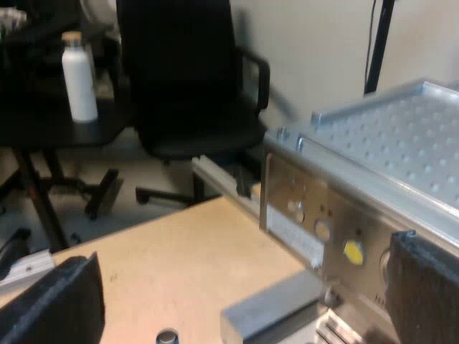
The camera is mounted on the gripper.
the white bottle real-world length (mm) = 258
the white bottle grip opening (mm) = 78
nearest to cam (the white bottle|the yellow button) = yellow button
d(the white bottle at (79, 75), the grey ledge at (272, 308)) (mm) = 966
